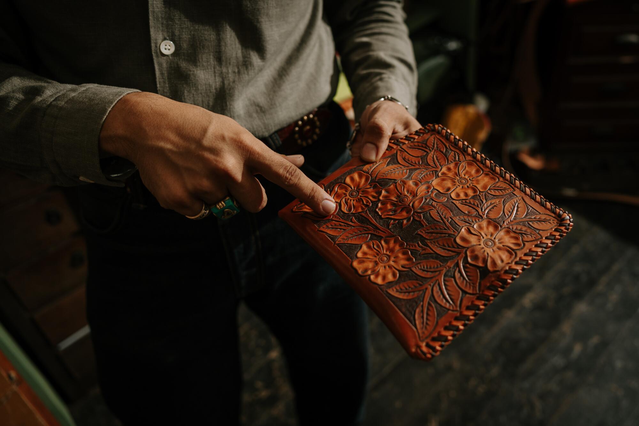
How far does the camera sit from the silver bracelet at [357, 124]?
Options: 0.425 meters | 0.240 meters
Answer: 0.425 meters
How far does the camera sit from the leather clutch?
Options: 2.274 meters | 0.666 meters | 0.361 meters | 1.231 meters
Answer: 0.361 meters
How far does the camera sit from point [110, 338]?
Options: 0.434 meters | 0.899 meters
Answer: 0.434 meters
How far does the camera sit from point [113, 60]?
Options: 0.352 meters | 0.172 meters
Answer: 0.352 meters
How far does the camera sit from point [226, 354]?
Options: 0.237 meters | 0.467 meters | 0.921 meters | 0.120 meters
Answer: 0.467 meters
How far does the camera sit from point [119, 6]?
Options: 0.337 meters | 0.678 meters
Answer: 0.337 meters
